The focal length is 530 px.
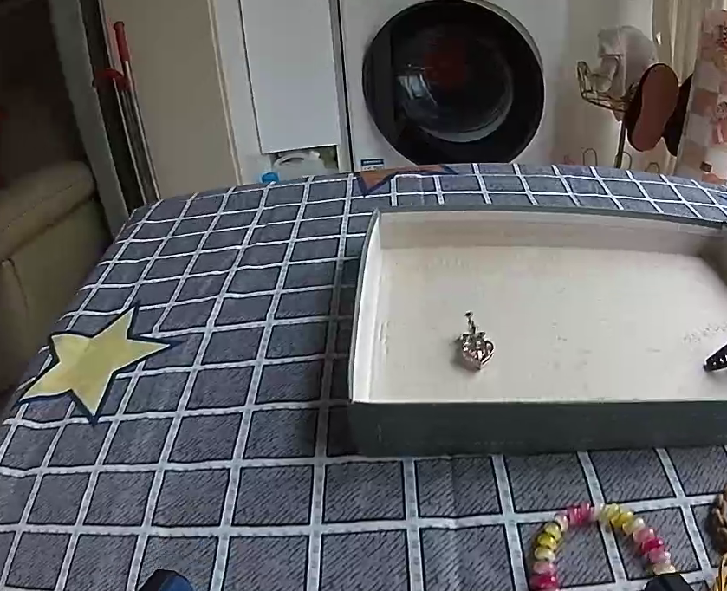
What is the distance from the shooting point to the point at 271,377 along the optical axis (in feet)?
1.020

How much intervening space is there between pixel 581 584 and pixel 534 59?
125.9 cm

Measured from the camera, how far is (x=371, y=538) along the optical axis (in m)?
0.213

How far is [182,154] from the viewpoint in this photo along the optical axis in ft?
3.927

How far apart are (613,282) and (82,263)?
4.193 feet

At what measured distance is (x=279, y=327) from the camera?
0.353 m

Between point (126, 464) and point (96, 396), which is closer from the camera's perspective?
point (126, 464)

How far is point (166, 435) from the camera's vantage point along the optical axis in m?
0.280

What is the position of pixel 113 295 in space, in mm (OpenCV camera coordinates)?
(-214, -10, 426)

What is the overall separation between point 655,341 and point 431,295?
151 mm

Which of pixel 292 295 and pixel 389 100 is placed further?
pixel 389 100

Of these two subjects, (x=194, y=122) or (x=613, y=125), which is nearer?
(x=194, y=122)

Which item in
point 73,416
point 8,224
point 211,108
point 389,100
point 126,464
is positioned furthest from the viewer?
point 389,100

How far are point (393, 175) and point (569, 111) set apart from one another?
1125mm

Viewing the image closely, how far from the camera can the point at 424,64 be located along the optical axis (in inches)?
52.87

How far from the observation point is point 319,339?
1.102ft

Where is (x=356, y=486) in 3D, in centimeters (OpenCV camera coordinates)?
(-0.4, 8.9, 23.8)

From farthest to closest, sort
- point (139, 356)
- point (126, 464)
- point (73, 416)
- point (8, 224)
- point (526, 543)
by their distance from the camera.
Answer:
point (8, 224) → point (139, 356) → point (73, 416) → point (126, 464) → point (526, 543)

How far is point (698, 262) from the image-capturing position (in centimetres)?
38.4

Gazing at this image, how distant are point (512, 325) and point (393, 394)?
0.093 metres

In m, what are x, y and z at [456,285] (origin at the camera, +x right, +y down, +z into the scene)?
(0.064, -0.008, 0.368)

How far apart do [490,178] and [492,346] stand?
28.6 centimetres

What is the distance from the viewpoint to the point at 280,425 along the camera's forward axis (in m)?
0.276
